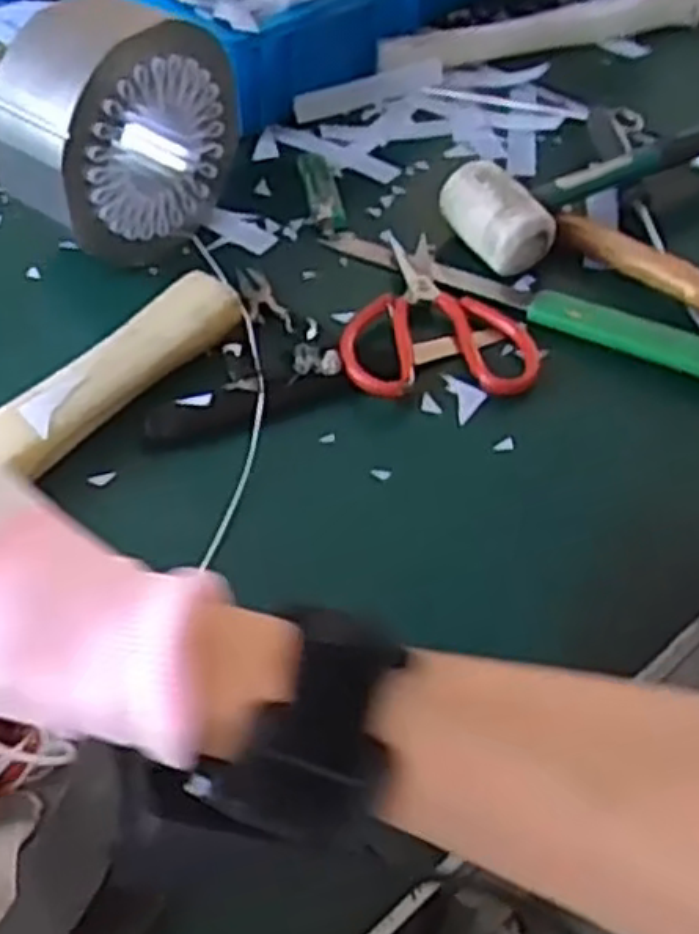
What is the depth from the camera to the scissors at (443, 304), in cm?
61.5
